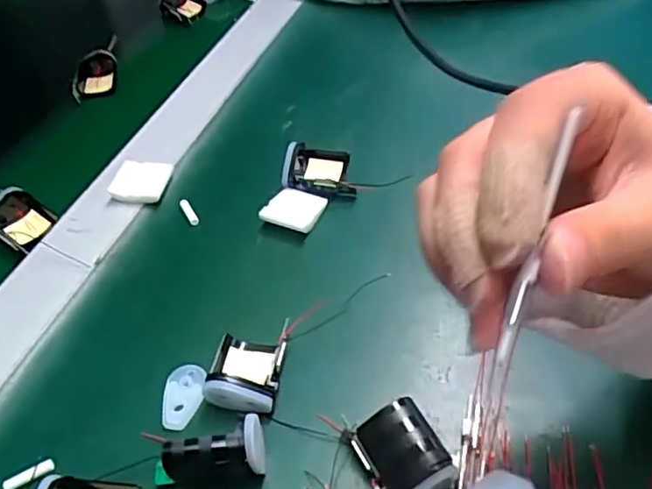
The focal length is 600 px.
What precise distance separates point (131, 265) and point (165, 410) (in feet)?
0.360

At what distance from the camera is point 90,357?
337 mm

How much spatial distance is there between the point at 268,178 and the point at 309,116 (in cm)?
7.6

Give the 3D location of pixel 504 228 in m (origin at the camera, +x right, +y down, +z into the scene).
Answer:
(0.039, -0.004, 0.131)

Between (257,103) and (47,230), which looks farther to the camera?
(257,103)

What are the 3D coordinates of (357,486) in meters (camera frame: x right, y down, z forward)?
(0.015, 0.113, 0.280)

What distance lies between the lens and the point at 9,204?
0.421 meters

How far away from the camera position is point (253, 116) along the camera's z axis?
1.572ft

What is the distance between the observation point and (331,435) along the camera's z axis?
0.976 feet

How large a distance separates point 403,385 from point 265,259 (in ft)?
0.422

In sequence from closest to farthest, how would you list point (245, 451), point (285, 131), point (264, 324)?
1. point (245, 451)
2. point (264, 324)
3. point (285, 131)

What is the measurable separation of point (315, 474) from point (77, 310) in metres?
0.172

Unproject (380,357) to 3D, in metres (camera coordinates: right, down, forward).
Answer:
(0.030, 0.062, 0.324)

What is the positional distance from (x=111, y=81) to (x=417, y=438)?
423 millimetres

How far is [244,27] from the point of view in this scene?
58.6cm

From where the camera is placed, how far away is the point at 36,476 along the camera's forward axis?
0.289m

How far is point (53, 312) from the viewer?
1.166 feet

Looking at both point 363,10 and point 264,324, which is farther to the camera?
point 363,10

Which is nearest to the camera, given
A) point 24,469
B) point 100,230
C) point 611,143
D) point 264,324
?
point 611,143

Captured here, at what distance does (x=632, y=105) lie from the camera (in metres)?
0.164

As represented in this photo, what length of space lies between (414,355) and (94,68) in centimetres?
40.9

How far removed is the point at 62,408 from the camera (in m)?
0.312

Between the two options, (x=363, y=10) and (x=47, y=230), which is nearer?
(x=47, y=230)
